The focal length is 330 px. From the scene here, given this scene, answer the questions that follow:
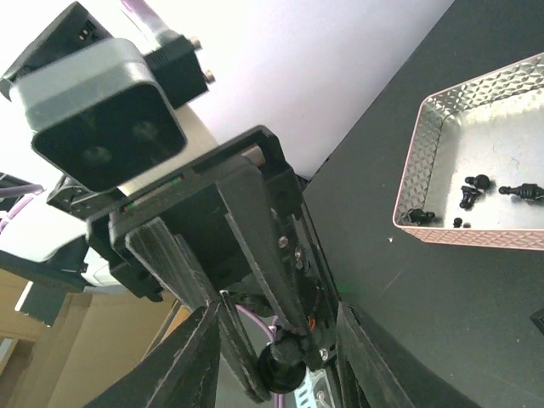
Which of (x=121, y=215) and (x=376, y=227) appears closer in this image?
(x=121, y=215)

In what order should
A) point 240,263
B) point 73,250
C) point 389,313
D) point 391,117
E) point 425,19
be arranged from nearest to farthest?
point 240,263, point 389,313, point 73,250, point 391,117, point 425,19

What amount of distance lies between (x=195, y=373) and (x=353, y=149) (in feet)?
1.826

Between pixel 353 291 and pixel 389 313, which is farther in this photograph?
pixel 353 291

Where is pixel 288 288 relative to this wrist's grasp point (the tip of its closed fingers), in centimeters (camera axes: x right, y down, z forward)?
(0.5, -0.3, 2.6)

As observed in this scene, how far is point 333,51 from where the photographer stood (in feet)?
1.967

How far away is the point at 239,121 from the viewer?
659mm

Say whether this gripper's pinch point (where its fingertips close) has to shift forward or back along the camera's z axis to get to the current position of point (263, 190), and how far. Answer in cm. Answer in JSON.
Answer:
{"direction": "forward", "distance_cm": 4.3}

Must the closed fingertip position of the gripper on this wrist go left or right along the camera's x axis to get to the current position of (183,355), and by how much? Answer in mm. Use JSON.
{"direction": "left", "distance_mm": 19}

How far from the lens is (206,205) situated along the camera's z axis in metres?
0.149

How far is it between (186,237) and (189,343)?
0.092 m

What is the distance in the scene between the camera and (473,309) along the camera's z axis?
31.2cm

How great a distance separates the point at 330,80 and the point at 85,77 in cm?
59.5

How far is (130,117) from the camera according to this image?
10.5 centimetres

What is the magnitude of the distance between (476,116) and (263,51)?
36.2cm

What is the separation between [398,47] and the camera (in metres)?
0.606

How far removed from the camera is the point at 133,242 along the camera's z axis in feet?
0.436

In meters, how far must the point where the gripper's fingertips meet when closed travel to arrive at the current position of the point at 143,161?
0.075

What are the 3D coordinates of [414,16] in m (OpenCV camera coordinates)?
(0.257, -0.332, 0.579)

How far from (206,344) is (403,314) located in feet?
1.159

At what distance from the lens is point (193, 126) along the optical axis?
0.158 metres

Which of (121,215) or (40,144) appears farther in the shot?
(121,215)

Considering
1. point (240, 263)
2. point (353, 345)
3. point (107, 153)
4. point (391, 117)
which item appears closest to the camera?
point (353, 345)

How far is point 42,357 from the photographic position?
7.472 ft

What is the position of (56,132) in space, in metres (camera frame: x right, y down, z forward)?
(-0.061, -0.021, 0.095)

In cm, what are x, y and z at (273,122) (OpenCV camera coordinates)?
(1.0, -16.5, 67.0)

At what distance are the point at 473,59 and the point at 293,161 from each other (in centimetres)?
38.1
